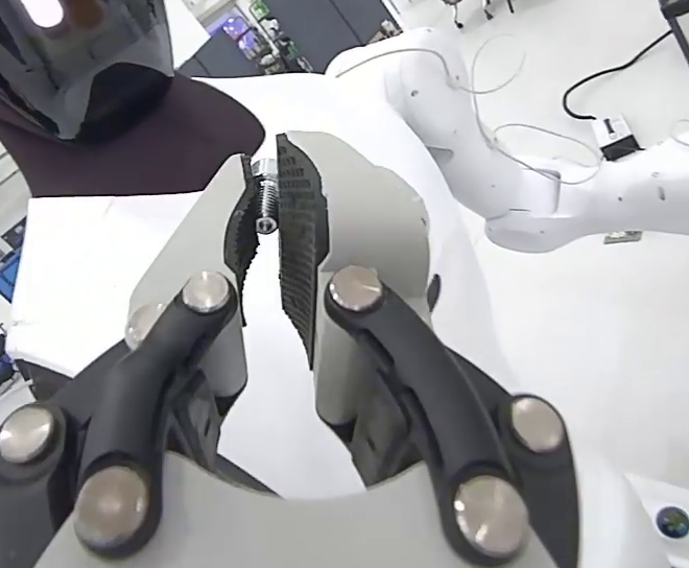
(1) what is distance of the point at (682, 417) to the camera
Solution: Maybe 121.0 cm.
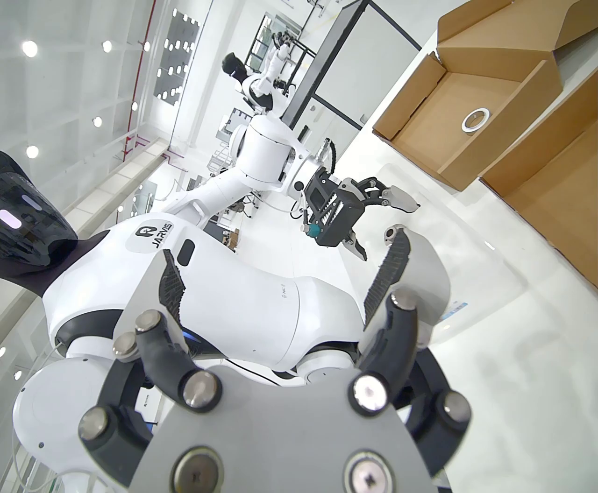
(2) what is distance of the point at (58, 243) to the camera
Solution: Maybe 40.0 cm.
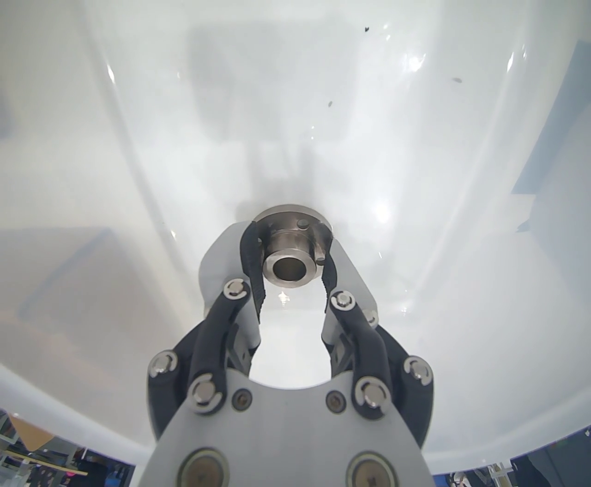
(3) what is distance of the point at (219, 196) to the camera
Solution: Maybe 12.1 cm.
